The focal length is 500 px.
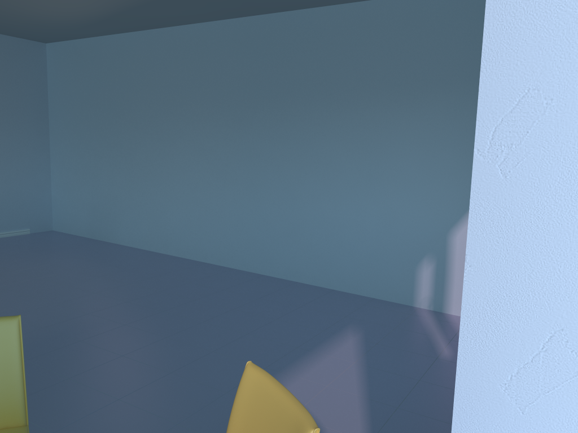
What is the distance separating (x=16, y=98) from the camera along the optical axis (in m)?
6.33

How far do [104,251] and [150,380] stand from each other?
133 inches

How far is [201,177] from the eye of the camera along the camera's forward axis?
5.23 m

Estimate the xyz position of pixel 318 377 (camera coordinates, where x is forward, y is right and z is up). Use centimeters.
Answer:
(274, 16, -88)

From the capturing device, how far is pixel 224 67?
199 inches

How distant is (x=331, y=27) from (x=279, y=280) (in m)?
2.34

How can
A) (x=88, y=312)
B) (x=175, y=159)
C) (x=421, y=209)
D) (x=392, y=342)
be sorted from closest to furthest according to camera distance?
(x=392, y=342), (x=88, y=312), (x=421, y=209), (x=175, y=159)

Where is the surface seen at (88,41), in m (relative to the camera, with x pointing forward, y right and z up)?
(6.14, -2.46, 2.15)

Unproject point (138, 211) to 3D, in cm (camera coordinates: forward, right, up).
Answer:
(586, -176, 6)

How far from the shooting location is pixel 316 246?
14.8 feet

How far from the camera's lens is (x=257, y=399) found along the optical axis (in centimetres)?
119

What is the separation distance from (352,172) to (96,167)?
3.53 metres

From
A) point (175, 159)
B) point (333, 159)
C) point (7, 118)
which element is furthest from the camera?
point (7, 118)

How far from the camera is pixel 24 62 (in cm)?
637

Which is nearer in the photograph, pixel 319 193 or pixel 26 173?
pixel 319 193

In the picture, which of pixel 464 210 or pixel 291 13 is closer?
pixel 464 210

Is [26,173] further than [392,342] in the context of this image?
Yes

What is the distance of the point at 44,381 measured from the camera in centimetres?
260

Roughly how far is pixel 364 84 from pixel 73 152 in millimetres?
4109

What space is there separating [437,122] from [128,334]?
276 cm

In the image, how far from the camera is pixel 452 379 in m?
2.76

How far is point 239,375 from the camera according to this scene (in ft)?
8.96

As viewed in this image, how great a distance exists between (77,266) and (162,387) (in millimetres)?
2857
